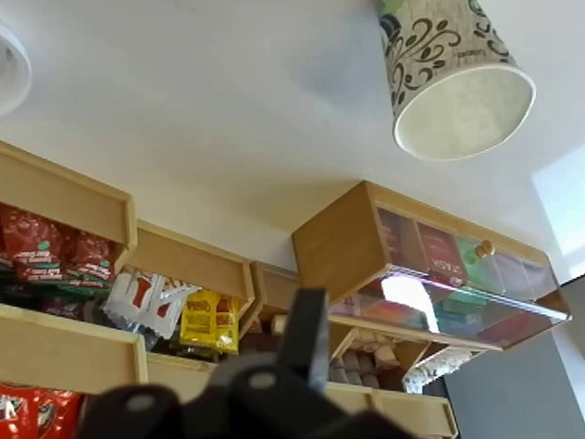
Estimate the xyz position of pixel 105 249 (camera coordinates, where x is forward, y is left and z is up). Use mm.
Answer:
(548, 142, -24)

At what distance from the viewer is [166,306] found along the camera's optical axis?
0.618 m

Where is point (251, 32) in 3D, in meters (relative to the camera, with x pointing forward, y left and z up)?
(0.469, 0.027, 0.126)

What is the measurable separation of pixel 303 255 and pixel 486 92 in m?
0.308

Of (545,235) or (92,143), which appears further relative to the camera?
(545,235)

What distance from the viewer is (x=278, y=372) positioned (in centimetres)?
11.8

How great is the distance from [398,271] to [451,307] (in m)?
0.126

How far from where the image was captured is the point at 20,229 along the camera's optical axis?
0.509 m

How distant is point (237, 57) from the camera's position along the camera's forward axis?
486 mm

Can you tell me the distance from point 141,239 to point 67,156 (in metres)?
0.110

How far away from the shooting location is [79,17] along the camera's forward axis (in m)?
0.438

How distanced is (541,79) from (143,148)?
33.1 centimetres

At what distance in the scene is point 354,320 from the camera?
642 mm

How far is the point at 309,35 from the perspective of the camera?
0.479 meters

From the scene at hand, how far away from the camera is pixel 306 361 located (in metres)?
0.126

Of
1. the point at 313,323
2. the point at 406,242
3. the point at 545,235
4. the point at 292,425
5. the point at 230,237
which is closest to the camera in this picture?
the point at 292,425

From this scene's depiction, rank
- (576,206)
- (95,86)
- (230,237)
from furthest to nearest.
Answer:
(576,206) → (230,237) → (95,86)

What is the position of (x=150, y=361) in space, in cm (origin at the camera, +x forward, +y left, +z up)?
(59.4, 11.9, -12.1)

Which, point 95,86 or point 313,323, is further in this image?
point 95,86

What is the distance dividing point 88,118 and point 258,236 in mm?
229

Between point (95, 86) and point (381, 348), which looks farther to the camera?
point (381, 348)

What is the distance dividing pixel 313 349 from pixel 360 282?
490 mm

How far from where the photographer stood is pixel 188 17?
17.73 inches
